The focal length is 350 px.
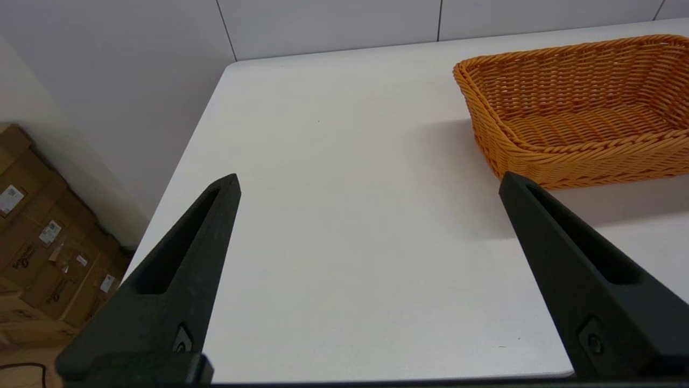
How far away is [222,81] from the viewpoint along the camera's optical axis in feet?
2.032

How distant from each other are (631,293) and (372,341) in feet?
0.776

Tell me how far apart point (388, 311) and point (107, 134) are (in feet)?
2.389

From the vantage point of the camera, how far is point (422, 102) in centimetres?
52.9

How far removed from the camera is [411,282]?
319 mm

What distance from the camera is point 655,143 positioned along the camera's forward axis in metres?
0.312

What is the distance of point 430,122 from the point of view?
1.621 feet

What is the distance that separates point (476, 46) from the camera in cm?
65.6

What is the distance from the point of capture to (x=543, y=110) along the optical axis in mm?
473

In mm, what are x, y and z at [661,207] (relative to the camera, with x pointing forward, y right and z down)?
(359, 325, 9)

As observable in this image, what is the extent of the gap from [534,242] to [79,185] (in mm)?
1073

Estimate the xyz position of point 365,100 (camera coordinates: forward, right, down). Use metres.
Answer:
(0.545, 0.025, -0.154)

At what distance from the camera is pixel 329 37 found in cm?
64.0

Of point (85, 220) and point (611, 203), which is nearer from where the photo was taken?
point (611, 203)

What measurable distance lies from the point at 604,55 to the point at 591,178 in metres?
0.188

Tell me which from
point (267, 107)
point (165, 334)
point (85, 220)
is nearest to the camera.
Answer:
point (165, 334)

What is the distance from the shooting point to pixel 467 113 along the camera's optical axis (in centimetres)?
50.4

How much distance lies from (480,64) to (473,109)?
3.54 inches

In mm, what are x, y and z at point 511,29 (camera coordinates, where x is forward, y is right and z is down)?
(650, 304, -319)

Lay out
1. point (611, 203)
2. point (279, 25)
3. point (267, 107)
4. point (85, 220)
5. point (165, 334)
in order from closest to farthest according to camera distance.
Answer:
point (165, 334)
point (611, 203)
point (267, 107)
point (279, 25)
point (85, 220)

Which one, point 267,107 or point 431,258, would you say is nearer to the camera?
point 431,258

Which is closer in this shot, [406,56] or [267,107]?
[267,107]

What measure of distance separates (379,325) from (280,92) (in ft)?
1.398
